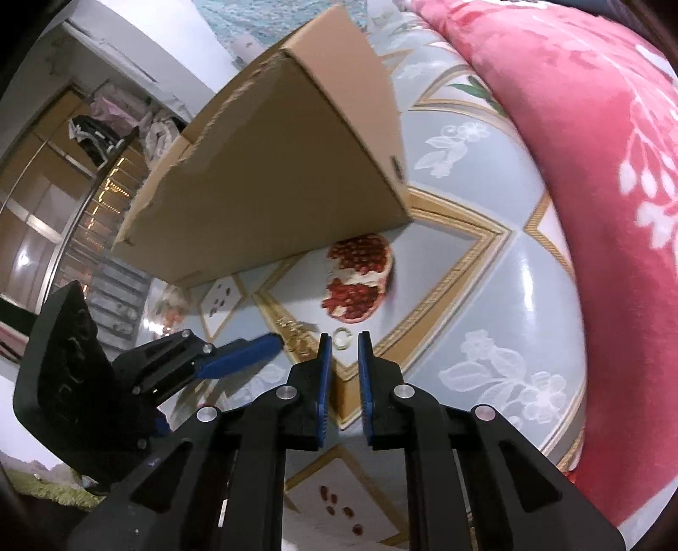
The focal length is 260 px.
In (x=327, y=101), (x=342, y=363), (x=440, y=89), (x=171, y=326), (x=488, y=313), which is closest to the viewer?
(x=327, y=101)

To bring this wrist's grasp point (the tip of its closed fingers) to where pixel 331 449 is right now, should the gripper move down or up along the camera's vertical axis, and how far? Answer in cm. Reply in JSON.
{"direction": "down", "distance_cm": 5.3}

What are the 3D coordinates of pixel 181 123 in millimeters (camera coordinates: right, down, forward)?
(-1254, -1227, 1404)

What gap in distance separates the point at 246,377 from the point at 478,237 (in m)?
0.174

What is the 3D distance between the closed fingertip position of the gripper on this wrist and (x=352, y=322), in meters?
0.018

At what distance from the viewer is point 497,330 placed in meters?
0.098

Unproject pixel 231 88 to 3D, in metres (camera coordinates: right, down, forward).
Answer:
(-0.137, -0.237, 0.225)

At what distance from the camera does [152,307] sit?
34.7 centimetres

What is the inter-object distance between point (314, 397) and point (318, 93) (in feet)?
0.337

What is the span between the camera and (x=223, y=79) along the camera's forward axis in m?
1.363

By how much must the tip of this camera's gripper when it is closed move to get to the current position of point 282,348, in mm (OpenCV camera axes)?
(-40, 5, 25)

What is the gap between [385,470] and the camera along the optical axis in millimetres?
98

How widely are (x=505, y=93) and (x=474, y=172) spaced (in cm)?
10.4

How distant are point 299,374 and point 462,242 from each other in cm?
10.0

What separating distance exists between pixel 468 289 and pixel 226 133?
0.411 feet

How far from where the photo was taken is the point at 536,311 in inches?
3.52

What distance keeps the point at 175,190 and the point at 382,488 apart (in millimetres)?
182

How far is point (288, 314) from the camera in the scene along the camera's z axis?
0.169 m

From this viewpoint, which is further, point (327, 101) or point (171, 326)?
point (171, 326)

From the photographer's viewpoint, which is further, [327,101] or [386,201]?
[386,201]

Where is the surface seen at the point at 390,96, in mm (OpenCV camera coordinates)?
(38, -151, 167)

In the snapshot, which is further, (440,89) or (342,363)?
(440,89)

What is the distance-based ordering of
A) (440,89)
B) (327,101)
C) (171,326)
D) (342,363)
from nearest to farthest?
(327,101) → (342,363) → (440,89) → (171,326)

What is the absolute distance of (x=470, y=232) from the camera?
0.392ft

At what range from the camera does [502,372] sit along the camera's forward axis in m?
0.090

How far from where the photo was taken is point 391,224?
13.9cm

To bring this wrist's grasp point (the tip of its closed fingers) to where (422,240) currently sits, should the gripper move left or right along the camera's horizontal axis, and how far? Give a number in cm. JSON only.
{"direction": "right", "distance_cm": 4.2}
